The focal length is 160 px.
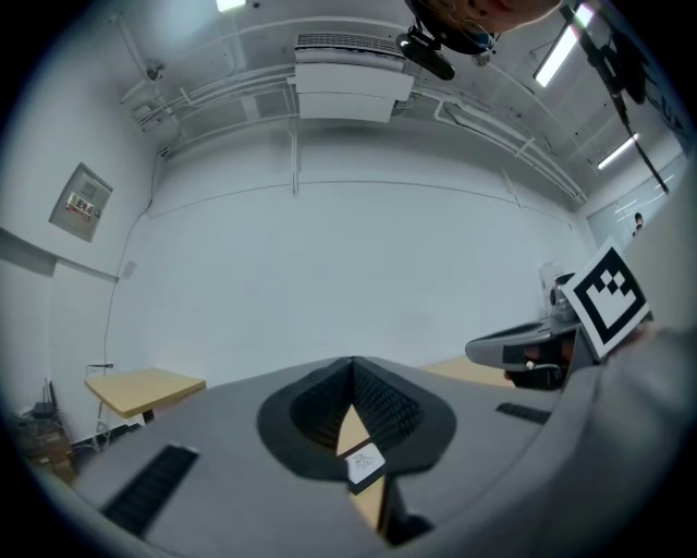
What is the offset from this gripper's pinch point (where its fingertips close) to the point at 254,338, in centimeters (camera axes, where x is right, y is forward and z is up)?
(-51.4, 66.6, -26.5)

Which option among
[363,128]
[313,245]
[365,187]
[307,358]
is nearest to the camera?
[307,358]

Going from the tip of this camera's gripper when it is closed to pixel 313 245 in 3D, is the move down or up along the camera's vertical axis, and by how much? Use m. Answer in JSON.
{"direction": "up", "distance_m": 0.243}

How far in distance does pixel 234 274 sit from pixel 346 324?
702mm

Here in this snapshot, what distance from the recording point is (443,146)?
1288 millimetres

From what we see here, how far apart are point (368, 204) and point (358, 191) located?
0.124 metres

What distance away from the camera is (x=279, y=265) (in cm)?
87.6

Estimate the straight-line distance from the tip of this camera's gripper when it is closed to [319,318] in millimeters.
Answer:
759

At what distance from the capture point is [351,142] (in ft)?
3.802

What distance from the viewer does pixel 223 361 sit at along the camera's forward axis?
72.8 cm

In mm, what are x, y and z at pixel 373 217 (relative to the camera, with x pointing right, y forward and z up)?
(149, 996, 388)

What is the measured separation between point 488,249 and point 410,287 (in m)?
0.797

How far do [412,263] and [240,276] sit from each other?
101.3 cm

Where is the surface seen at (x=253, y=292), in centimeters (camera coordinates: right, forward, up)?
(-53.0, 82.8, -7.7)

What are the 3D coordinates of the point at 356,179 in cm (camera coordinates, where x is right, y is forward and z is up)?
(5.1, 105.7, 70.4)

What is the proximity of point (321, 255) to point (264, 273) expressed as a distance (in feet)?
1.116

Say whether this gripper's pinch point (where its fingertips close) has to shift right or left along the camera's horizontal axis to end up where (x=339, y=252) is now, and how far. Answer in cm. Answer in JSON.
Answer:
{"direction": "left", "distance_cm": 6.6}

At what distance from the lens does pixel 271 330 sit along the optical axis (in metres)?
0.796

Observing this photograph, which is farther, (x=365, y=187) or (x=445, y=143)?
(x=445, y=143)

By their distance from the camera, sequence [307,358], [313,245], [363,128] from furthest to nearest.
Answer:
[363,128], [313,245], [307,358]

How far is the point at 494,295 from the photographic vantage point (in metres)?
0.969

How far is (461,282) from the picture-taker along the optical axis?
96.0cm

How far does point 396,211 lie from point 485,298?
33.93 inches

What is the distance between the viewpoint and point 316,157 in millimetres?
1086

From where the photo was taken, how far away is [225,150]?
3.417ft

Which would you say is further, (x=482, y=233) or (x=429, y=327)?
(x=482, y=233)

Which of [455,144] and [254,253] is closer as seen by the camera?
[254,253]
